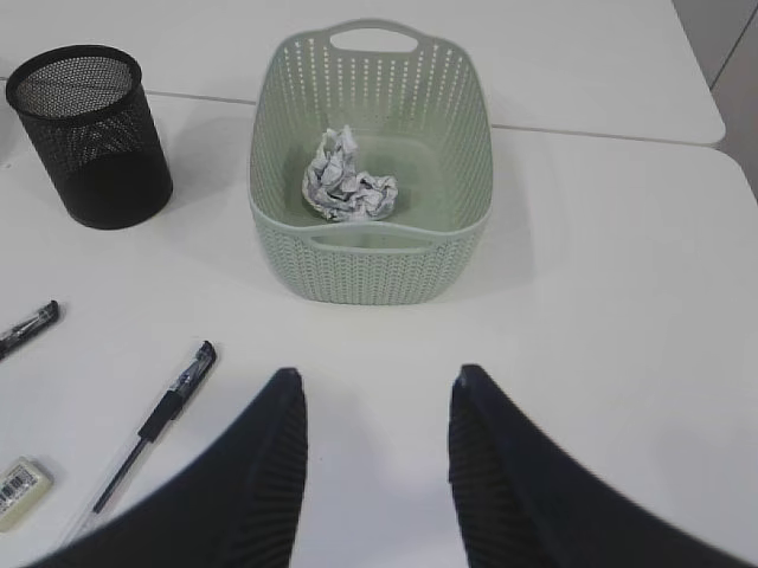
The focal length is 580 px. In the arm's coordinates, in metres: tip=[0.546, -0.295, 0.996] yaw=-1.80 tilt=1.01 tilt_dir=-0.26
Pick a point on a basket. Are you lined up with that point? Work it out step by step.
Basket: at (368, 255)
Spot straight below the gripper: (351, 543)
Error right in the image ≈ 0.007 m
Error up in the image ≈ 0.142 m
Image right, in the arm's axes = (cos(yaw), sin(yaw)) = (cos(-1.80), sin(-1.80)) = (-0.227, -0.974)
Image up, in the arm's axes = (-sin(yaw), cos(yaw)) = (0.974, -0.227)
Move = error right × image right + error up × image up = 0.007 × (-0.227, -0.974) + 0.142 × (0.974, -0.227) = (0.137, -0.039) m
Goal = tip + move = (0.546, -0.295) + (0.137, -0.039) = (0.683, -0.334) m
Length of the move = √(0.137² + (-0.039)²) = 0.142 m
Lined up (within 0.02 m)? 0.142 ≥ 0.02, so no
